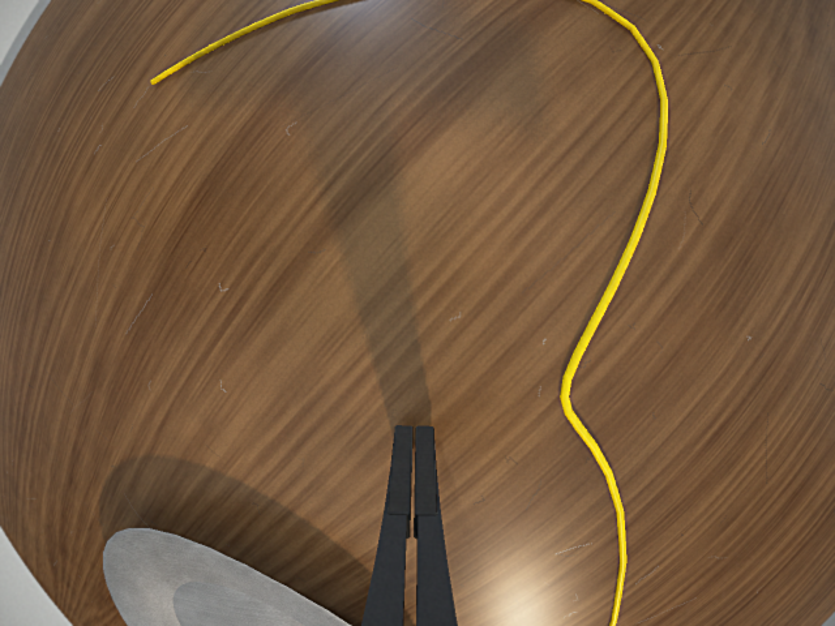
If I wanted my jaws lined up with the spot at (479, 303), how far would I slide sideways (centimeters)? 2.1 cm to the right
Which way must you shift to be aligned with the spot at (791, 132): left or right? right
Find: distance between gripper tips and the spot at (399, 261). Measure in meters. 0.060 m
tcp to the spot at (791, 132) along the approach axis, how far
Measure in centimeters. 2.4 cm
